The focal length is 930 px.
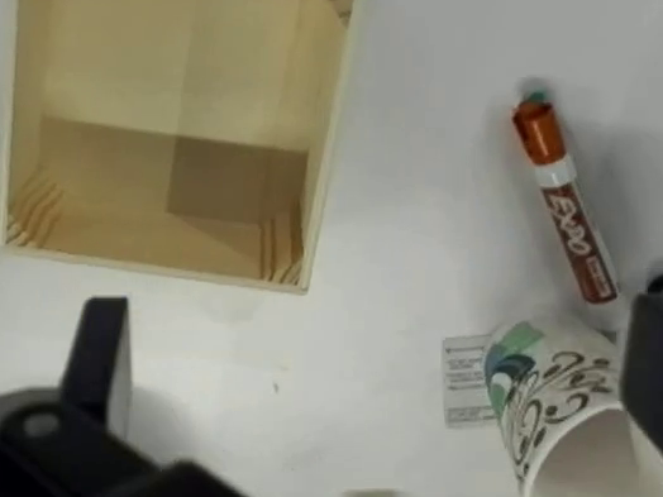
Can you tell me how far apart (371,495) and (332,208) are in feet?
0.581

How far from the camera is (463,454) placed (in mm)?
523

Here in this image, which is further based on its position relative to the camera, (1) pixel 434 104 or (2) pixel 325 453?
(2) pixel 325 453

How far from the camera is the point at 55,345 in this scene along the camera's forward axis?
1.552 feet

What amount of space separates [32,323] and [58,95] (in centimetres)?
12.6

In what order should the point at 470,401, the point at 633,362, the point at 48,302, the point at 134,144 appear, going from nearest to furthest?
1. the point at 633,362
2. the point at 134,144
3. the point at 48,302
4. the point at 470,401

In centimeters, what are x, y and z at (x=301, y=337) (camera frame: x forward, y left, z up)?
(48.5, 1.6, -4.6)

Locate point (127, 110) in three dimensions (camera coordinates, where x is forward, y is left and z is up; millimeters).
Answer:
(417, 94, 64)

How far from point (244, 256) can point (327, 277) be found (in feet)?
0.265

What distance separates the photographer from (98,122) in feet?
1.370

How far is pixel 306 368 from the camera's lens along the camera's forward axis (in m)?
0.495

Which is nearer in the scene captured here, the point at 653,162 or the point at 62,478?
the point at 62,478

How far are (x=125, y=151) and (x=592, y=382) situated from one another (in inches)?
8.91

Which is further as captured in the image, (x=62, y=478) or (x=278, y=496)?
(x=278, y=496)

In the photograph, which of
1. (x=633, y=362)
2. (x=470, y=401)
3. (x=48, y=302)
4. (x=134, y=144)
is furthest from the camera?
(x=470, y=401)

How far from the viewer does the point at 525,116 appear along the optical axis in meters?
0.424

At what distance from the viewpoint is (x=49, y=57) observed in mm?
402

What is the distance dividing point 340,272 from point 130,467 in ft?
1.202

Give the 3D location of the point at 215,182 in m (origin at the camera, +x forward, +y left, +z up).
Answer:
(0.435, 0.055, 0.031)

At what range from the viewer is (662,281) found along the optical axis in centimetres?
47.6

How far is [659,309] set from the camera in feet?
0.520

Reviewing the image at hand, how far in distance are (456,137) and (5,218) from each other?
0.208m

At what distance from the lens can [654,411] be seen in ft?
0.522
